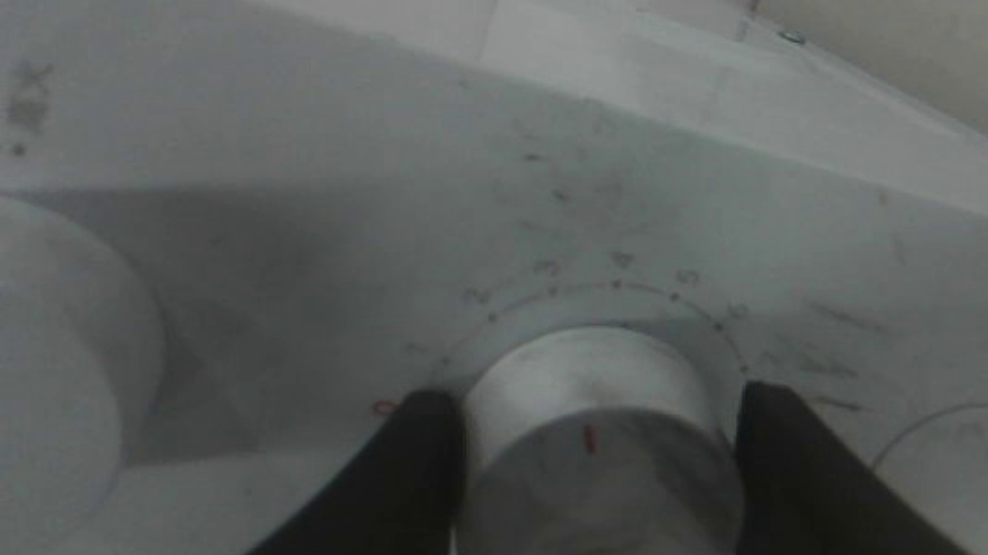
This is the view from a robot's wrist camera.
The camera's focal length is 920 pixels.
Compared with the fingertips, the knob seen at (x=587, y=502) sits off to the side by 0.1 cm to the left.
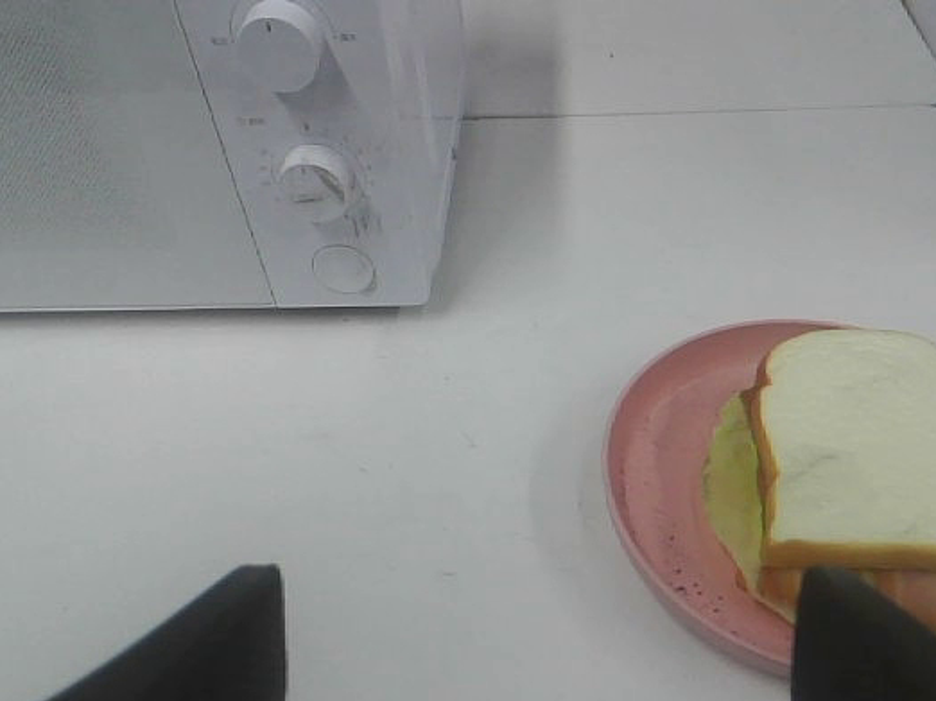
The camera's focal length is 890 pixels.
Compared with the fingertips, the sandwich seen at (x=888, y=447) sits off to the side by 16.1 cm to the right.
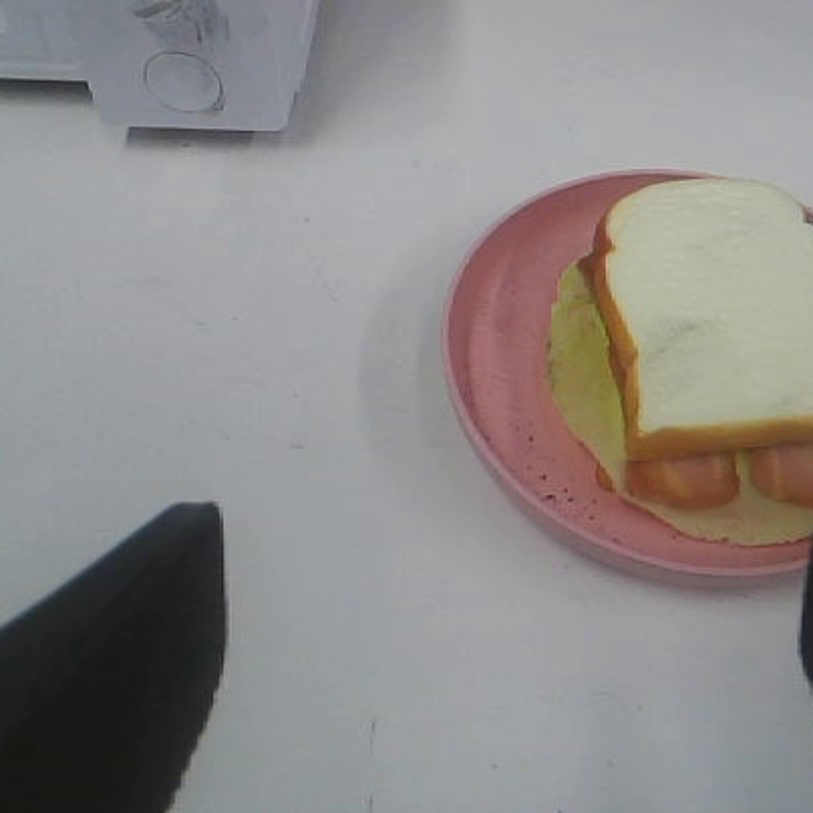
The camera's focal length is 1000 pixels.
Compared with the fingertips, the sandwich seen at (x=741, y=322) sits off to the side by 9.3 cm to the right.
